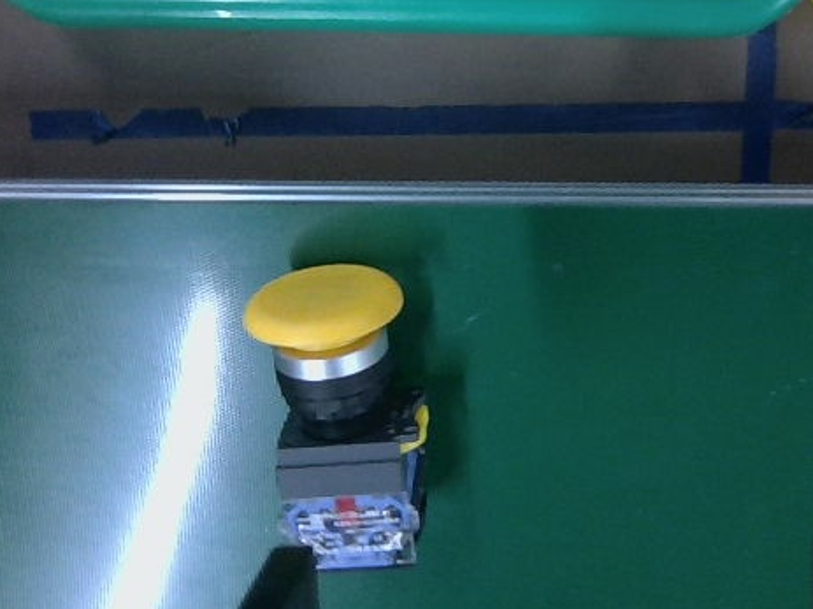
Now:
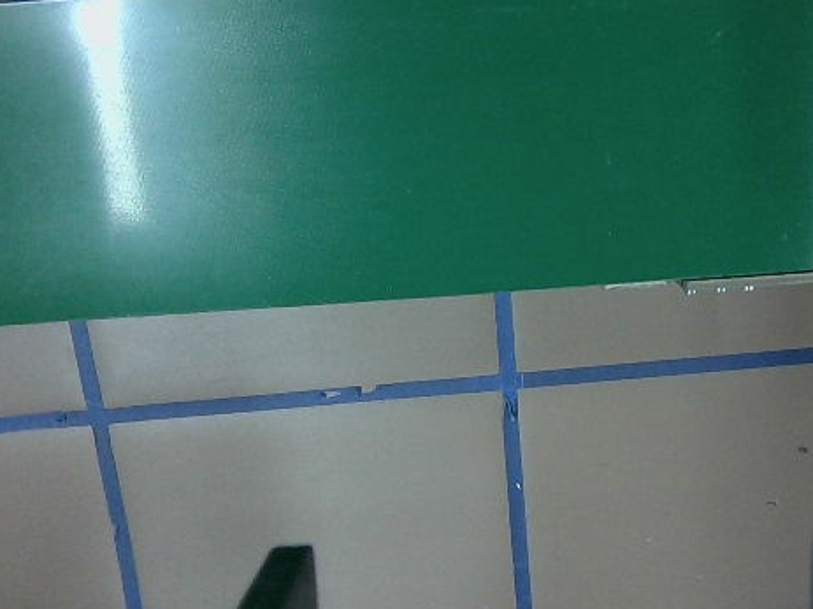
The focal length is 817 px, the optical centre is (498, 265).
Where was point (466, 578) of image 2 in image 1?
out of view
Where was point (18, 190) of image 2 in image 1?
[39, 478]
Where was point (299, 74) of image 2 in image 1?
[513, 337]
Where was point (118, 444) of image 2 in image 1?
out of view
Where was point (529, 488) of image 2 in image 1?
out of view
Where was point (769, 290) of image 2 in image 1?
out of view
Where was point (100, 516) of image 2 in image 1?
out of view
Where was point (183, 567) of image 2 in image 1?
out of view
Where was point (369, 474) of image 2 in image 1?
out of view
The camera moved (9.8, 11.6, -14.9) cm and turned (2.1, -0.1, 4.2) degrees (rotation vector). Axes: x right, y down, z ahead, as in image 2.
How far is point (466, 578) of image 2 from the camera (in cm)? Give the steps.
Same point in image 1: out of view, so can't triangulate
Depth by eye ≈ 51.8 cm
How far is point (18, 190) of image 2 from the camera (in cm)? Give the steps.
Same point in image 1: (39, 478)
Lens distortion: small
Without the rotation = (39, 478) rotated by (-2.1, 0.1, -4.2) degrees = (54, 544)
Disparity in y = 544 - 190 = 354 px
Pixels from centre = 544 - 265 = 279 px
Depth = (focal length × move down - pixels from centre × move ahead) / disparity = (817 × 11.6 - 279 × (-14.9)) / 354 = (9477.2 - (-4157.1)) / 354 = 13634.3 / 354 = 38.5 cm
